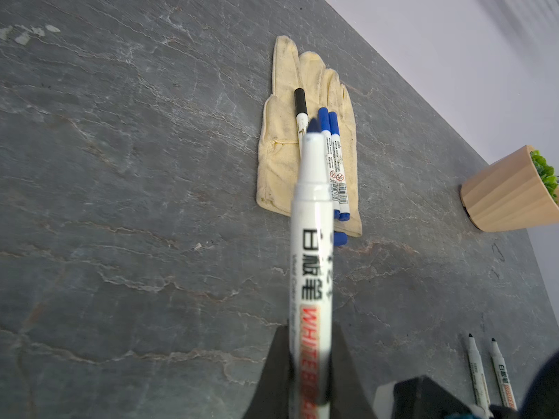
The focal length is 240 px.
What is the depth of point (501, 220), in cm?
43.1
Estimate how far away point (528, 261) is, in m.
0.573
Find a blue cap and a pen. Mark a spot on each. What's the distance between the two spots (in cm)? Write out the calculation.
Blue cap: pixel (332, 114), depth ≈ 30.7 cm
Pen: pixel (311, 262), depth ≈ 6.5 cm
Gap in the image plane ≈ 13.1 cm
Depth gap = 30.7 − 6.5 = 24.2 cm
Distance = √(gap in the image plane² + depth gap²) = √(13.1² + 24.2²) = 27.5 cm
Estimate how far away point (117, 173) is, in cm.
17.0
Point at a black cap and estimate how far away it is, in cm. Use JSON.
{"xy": [299, 93], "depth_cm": 28.3}
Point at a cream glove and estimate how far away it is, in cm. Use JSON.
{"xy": [304, 72], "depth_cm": 32.3}
